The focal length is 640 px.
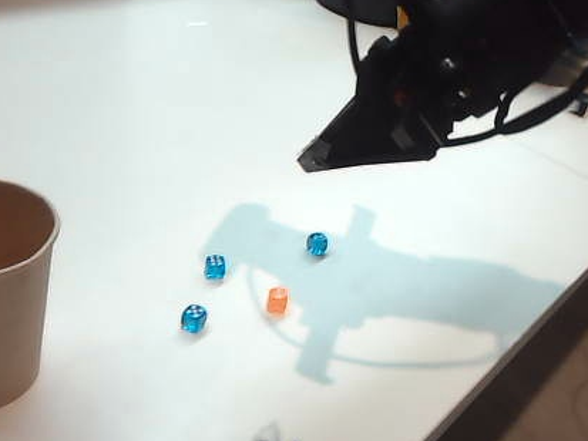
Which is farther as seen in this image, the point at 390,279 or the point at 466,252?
the point at 466,252

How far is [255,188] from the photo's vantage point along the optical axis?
1.701 feet

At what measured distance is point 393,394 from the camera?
0.371 meters

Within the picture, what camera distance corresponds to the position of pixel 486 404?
4.429ft

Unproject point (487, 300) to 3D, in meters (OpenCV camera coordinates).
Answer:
(0.138, 0.057, 0.454)

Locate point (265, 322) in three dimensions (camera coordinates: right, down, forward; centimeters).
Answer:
(-1.7, 6.3, 40.0)

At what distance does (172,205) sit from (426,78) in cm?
23.6

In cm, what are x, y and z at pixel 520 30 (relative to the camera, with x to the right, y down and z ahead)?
(10.4, -8.8, 29.1)

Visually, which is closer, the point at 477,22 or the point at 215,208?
the point at 477,22

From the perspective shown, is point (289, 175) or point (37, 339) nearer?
point (37, 339)

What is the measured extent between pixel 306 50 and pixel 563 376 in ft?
3.505

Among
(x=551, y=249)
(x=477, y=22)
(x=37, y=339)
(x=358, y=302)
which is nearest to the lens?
(x=477, y=22)

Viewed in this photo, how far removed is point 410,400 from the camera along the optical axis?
1.211ft

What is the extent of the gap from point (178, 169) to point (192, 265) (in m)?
0.116

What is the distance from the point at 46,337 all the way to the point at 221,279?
0.358 ft

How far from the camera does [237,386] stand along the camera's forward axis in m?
0.357

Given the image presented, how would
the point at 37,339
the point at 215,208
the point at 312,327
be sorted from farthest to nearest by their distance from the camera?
the point at 215,208, the point at 312,327, the point at 37,339

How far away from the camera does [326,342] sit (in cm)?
39.5

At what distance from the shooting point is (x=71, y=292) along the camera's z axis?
0.395 metres

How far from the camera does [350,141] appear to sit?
35.2 cm

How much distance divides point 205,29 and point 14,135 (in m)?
0.319

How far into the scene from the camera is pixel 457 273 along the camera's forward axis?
0.473m

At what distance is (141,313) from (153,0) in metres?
0.539
